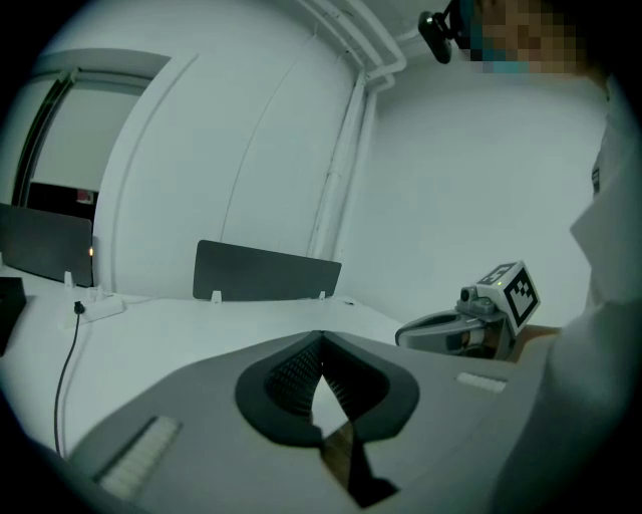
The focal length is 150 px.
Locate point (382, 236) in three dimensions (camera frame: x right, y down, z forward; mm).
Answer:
(431, -139, 1011)

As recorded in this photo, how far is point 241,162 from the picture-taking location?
574mm

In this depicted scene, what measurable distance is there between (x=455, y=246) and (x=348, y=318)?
2.480 ft

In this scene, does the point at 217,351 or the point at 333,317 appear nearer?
the point at 217,351

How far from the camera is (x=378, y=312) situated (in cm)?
94.8

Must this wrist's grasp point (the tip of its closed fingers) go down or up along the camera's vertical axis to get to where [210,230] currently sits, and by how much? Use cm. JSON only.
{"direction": "up", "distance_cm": 16.3}

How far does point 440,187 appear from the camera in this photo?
78.8 centimetres

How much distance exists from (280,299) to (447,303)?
942 mm

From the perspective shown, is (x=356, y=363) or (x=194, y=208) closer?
(x=356, y=363)

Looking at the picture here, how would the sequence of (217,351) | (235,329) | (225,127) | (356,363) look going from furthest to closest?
1. (225,127)
2. (235,329)
3. (217,351)
4. (356,363)

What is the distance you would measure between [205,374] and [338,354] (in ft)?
0.219

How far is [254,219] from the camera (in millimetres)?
681

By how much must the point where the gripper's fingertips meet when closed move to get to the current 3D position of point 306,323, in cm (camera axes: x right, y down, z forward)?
(-6.9, 23.1, 49.5)

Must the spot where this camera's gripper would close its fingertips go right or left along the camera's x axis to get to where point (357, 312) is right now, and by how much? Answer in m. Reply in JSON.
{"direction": "right", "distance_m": 0.212}

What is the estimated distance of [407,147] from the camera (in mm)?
936

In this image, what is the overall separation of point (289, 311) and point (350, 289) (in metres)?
0.586

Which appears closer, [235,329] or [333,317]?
[235,329]

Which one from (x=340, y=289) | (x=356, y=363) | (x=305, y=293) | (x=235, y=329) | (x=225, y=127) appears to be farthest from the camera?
(x=340, y=289)

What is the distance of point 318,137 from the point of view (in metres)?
0.811

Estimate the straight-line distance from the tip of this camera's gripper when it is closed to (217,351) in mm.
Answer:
396

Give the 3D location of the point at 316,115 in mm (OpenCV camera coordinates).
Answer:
(-29, -894, 759)

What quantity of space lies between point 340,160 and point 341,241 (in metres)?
0.531

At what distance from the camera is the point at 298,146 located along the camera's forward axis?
0.742 meters

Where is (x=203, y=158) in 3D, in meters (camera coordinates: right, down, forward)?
(-0.482, -0.402, 0.461)

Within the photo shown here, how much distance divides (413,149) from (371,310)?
124.4 centimetres

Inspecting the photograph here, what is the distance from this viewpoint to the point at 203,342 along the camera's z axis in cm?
31.7

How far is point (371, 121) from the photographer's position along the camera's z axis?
3.294 feet
